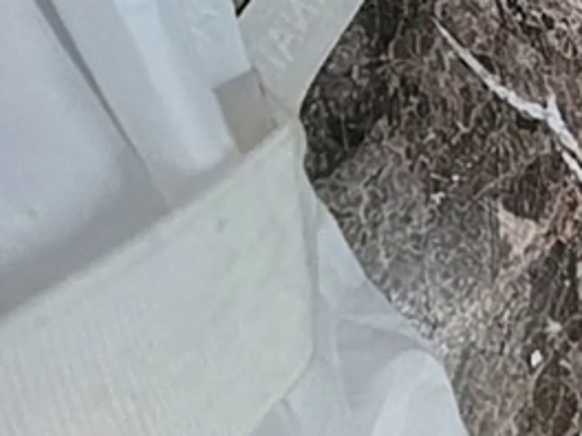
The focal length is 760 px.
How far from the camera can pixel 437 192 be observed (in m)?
0.196

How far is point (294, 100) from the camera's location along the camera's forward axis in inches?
7.16

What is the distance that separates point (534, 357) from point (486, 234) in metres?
0.037

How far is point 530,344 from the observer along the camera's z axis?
0.199 m

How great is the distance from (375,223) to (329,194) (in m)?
0.014

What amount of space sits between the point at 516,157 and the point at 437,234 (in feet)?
0.124

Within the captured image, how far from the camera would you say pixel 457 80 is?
0.207 meters

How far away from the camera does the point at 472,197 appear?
0.660ft

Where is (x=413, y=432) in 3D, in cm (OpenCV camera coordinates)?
(1.9, 3.4, 11.4)

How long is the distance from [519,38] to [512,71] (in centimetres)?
1.3

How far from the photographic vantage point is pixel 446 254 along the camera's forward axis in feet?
0.635

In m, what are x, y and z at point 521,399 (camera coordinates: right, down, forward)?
(0.061, 0.050, 0.195)

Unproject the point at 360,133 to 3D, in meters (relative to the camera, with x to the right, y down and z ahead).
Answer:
(0.018, -0.021, 0.190)

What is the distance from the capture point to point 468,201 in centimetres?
20.0

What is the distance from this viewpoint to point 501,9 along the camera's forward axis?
219 millimetres

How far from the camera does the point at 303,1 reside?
0.188 meters
